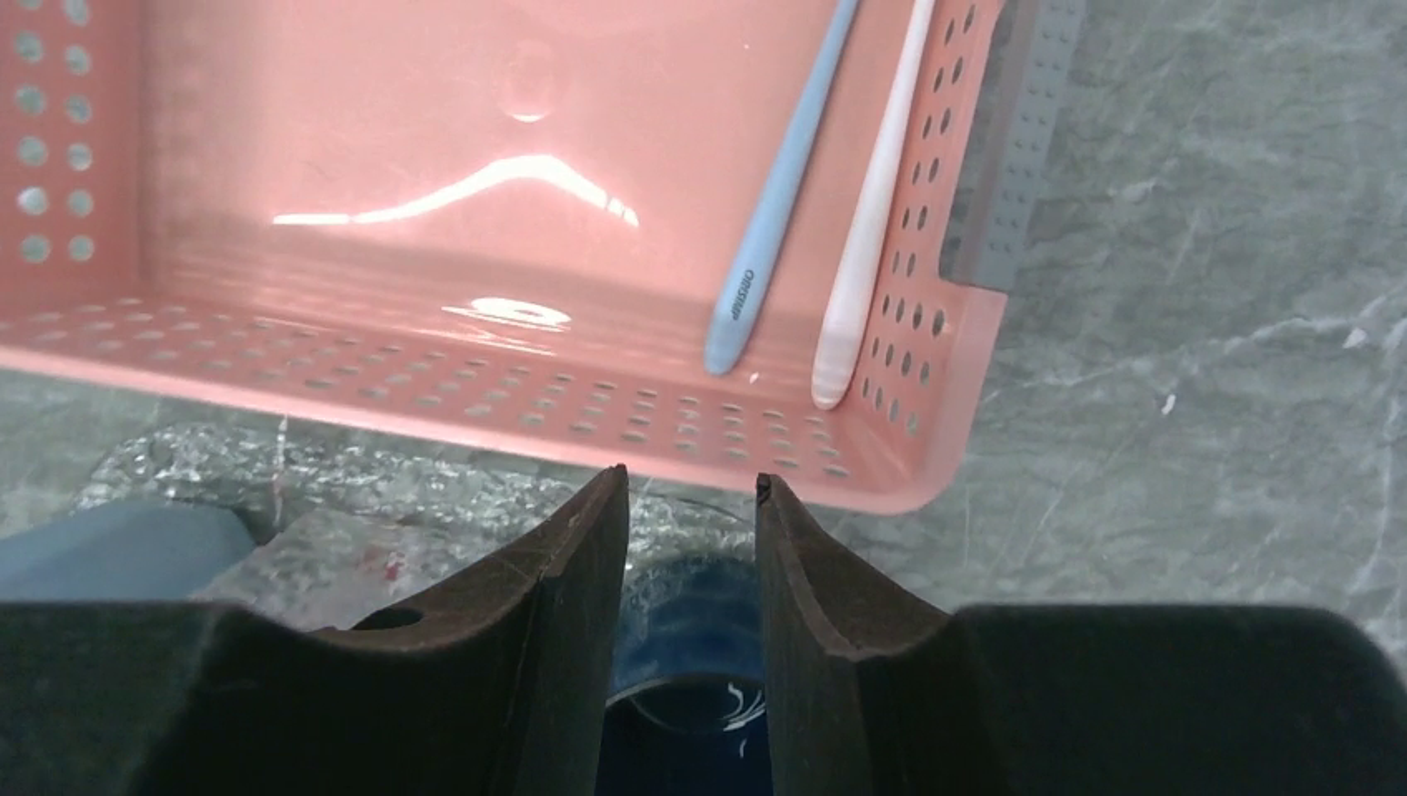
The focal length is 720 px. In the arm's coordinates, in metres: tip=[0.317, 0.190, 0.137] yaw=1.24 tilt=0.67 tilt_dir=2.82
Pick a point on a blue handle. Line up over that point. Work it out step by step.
Blue handle: pixel (749, 277)
Spot straight below the gripper: (706, 377)
Offset right in the image ≈ 0.015 m
Offset up in the image ≈ 0.038 m
Image right, in the arm's axes = (cos(yaw), sin(yaw)) = (cos(1.24), sin(1.24)) = (0.325, 0.946)
Image up, in the arm's axes = (-sin(yaw), cos(yaw)) = (-0.946, 0.325)
Move = offset right * image right + offset up * image up = 0.015 * (0.325, 0.946) + 0.038 * (-0.946, 0.325) = (-0.031, 0.027) m
Target = tip + move = (0.317, 0.190) + (-0.031, 0.027) = (0.286, 0.217) m
Distance to move = sqrt((-0.031)^2 + 0.027^2) = 0.041 m
Already lined up (within 0.02 m)? 0.041 >= 0.02, so no
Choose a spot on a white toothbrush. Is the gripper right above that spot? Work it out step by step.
White toothbrush: pixel (851, 294)
Spot straight below the gripper: (706, 377)
Offset right in the image ≈ 0.053 m
Offset up in the image ≈ 0.032 m
Image right, in the arm's axes = (cos(yaw), sin(yaw)) = (cos(1.24), sin(1.24)) = (0.325, 0.946)
Image up, in the arm's axes = (-sin(yaw), cos(yaw)) = (-0.946, 0.325)
Move = offset right * image right + offset up * image up = 0.053 * (0.325, 0.946) + 0.032 * (-0.946, 0.325) = (-0.013, 0.061) m
Target = tip + move = (0.317, 0.190) + (-0.013, 0.061) = (0.304, 0.251) m
Distance to move = sqrt((-0.013)^2 + 0.061^2) = 0.062 m
Lined up (within 0.02 m)? 0.062 >= 0.02, so no
